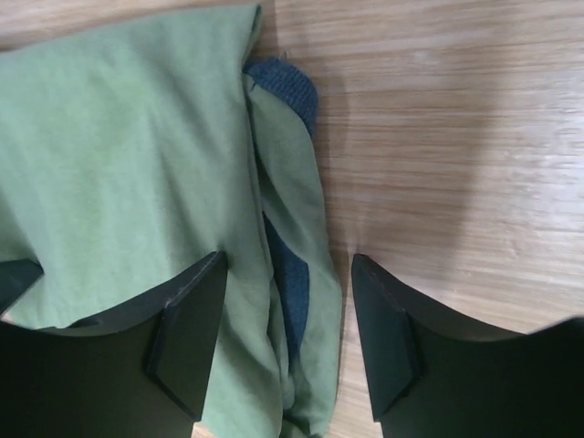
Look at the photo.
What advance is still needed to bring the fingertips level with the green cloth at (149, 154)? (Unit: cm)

That'd be 2.4 centimeters.

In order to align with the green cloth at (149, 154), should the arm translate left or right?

Left, I think.

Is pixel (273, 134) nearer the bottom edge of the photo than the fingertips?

No.

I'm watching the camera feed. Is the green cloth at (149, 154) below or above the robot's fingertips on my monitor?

The green cloth at (149, 154) appears above the robot's fingertips in the shot.

